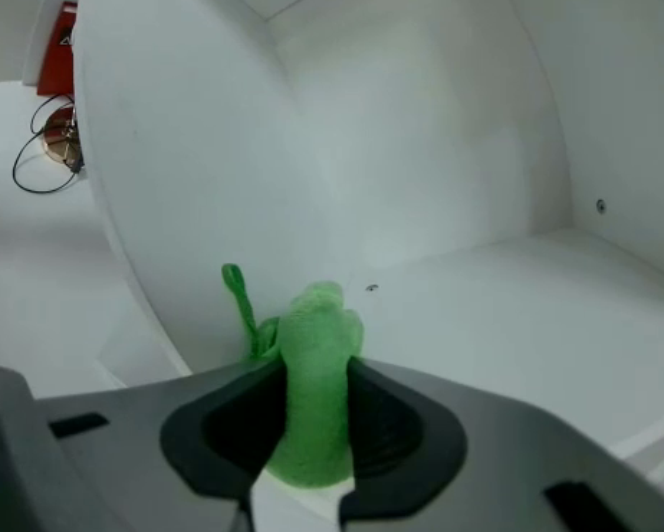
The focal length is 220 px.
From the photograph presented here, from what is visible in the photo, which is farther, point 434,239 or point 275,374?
point 434,239

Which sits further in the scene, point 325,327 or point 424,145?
point 424,145

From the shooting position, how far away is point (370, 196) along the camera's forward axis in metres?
0.263

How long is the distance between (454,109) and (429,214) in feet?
0.417

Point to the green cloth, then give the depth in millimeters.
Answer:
(314, 342), 100 millimeters

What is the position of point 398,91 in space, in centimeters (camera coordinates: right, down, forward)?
(8.1, -19.9, 20.3)

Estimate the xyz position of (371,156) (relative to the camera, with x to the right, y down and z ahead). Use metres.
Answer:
(0.049, -0.132, 0.243)

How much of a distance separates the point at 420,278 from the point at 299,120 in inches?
9.37

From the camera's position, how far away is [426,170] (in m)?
0.233

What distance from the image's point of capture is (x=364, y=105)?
0.721 feet

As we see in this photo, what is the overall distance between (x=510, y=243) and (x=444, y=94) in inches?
7.30

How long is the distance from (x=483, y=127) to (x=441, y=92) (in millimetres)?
61

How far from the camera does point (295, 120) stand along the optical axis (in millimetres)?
225

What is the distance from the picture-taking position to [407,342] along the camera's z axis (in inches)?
6.14

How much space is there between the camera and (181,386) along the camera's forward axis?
6.1cm

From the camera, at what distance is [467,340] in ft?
0.441

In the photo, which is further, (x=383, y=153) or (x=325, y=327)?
(x=383, y=153)

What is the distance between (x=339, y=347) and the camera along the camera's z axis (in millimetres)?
102
